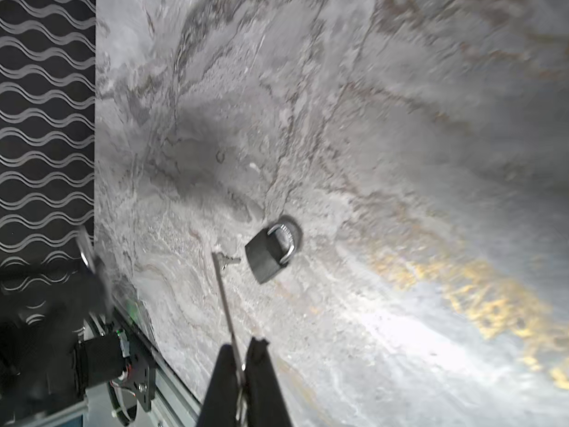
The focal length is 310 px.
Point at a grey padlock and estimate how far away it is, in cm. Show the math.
Pixel: (272, 248)
Opposite edges: (250, 268), (298, 227)
Span in the image = sqrt((298 - 250)^2 + (268 - 227)^2) = 63 px
True span ≈ 5.0 cm
Depth = focal length * true span / span in the image = 310 * 5.0 / 63 = 24.6 cm
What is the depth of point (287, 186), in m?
0.231
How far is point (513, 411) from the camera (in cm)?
13.1
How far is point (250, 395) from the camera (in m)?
0.073
